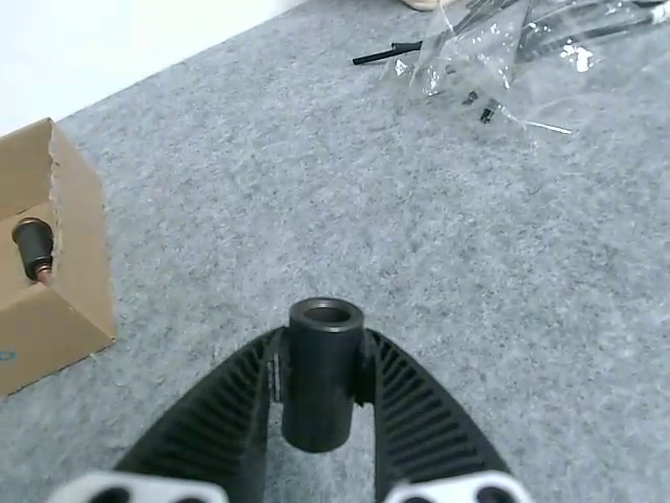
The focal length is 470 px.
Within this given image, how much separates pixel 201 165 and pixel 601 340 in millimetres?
253

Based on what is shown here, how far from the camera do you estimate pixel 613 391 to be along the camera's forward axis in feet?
0.571

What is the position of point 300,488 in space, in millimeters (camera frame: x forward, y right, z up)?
(176, -17, -88)

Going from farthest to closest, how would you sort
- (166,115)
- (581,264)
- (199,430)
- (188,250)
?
(166,115) > (188,250) > (581,264) > (199,430)

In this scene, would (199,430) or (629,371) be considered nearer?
(199,430)

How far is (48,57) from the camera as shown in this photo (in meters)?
0.369

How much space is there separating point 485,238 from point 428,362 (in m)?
0.070

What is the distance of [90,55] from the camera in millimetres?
383

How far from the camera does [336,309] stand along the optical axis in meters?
0.134

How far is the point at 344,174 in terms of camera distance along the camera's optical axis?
28.0 centimetres

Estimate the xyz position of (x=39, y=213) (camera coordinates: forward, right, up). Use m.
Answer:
(0.318, -0.207, 0.026)

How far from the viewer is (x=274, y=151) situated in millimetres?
308

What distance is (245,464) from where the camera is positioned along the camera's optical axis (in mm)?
82

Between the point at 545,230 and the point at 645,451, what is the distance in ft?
0.334

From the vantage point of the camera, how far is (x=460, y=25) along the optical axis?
11.53 inches

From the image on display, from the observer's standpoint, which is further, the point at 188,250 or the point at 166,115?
the point at 166,115

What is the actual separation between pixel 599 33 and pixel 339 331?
0.281 metres

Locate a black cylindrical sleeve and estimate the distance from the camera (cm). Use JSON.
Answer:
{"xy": [322, 383], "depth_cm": 12.4}
